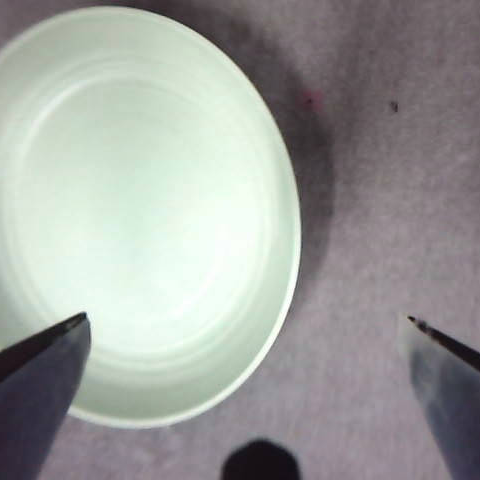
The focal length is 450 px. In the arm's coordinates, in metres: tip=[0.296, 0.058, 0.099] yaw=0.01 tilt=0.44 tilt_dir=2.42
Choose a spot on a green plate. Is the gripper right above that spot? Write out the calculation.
Green plate: at (121, 210)
Going straight down, the gripper lands at: (313, 278)
Error right in the image ≈ -0.105 m
Error up in the image ≈ 0.030 m
Image right, in the arm's axes = (cos(yaw), sin(yaw)) = (cos(0.01), sin(0.01)) = (1.000, 0.010)
Image up, in the arm's axes = (-sin(yaw), cos(yaw)) = (-0.010, 1.000)
Move = error right × image right + error up × image up = -0.105 × (1.000, 0.010) + 0.030 × (-0.010, 1.000) = (-0.105, 0.029) m
New position = tip + move = (0.296, 0.058) + (-0.105, 0.029) = (0.191, 0.087) m
Length of the move = √((-0.105)² + 0.029²) = 0.109 m
Lined up (within 0.02 m)? 0.109 ≥ 0.02, so no
